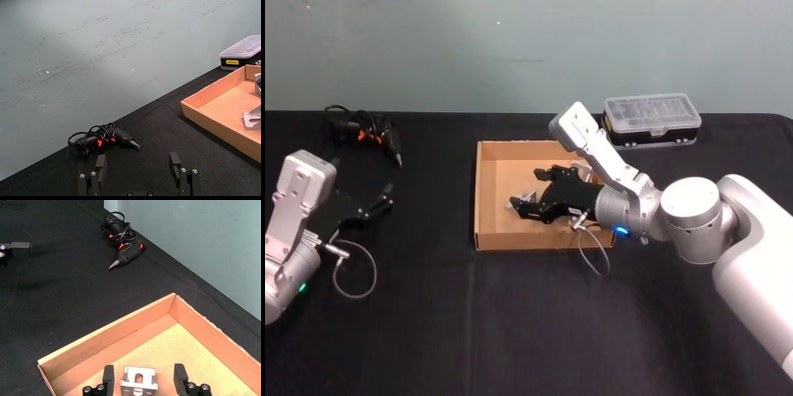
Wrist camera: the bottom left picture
If you measured straight from the angle iron @ [139, 384] to the spot at pixel [202, 217] with a ruler, what would you get?
=> 62.0 centimetres.
Who's farther from the camera here, the angle iron @ [139, 384] or the spot at pixel [46, 326]?
=> The spot at pixel [46, 326].
Distance of the spot at pixel [202, 217] from the lens?
=> 64.9 centimetres.
What depth would a depth sensor at the camera report for the spot at pixel [244, 377]?
=> 24.5 centimetres.
For the spot at pixel [81, 230] and the spot at pixel [175, 295], whose distance to the camera is larger?
=> The spot at pixel [81, 230].
